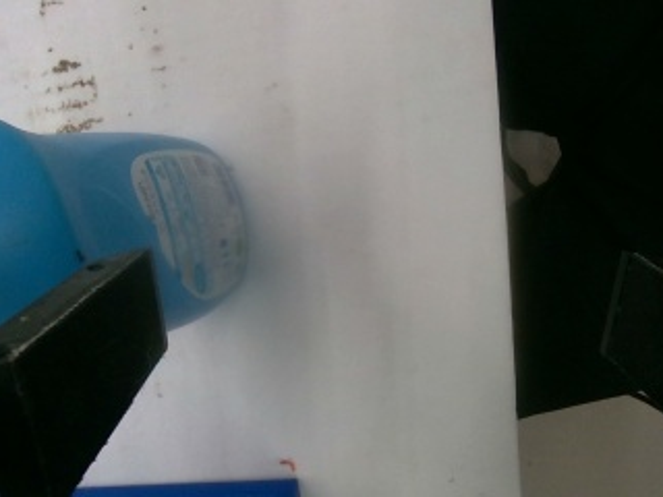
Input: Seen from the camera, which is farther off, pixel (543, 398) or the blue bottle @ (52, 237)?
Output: pixel (543, 398)
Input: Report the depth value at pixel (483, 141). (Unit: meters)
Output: 0.247 m
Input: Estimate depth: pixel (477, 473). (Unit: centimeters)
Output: 27.8 cm
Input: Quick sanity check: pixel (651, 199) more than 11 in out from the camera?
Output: yes
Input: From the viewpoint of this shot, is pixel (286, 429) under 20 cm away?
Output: no
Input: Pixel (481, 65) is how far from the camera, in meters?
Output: 0.241 m
